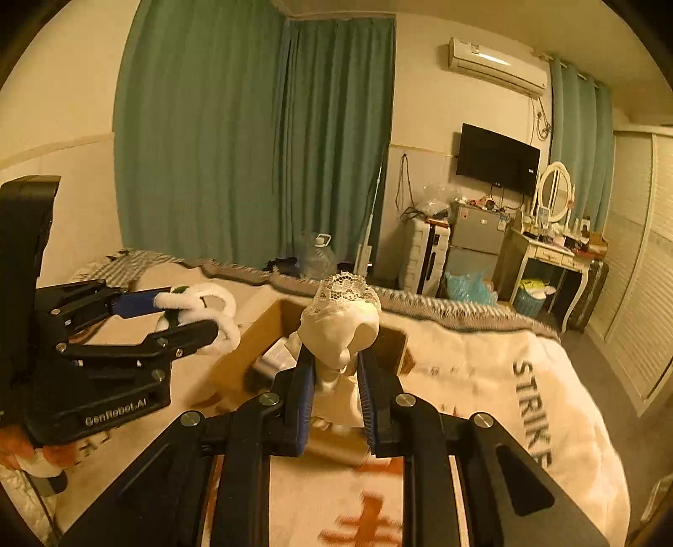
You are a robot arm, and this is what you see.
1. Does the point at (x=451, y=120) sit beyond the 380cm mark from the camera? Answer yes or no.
no
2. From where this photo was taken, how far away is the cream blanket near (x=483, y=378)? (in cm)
40.1cm
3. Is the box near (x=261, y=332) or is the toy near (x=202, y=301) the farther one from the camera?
the box
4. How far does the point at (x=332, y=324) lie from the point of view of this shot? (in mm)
103mm
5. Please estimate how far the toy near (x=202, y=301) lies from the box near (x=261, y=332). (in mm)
231mm
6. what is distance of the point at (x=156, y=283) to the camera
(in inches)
22.9in
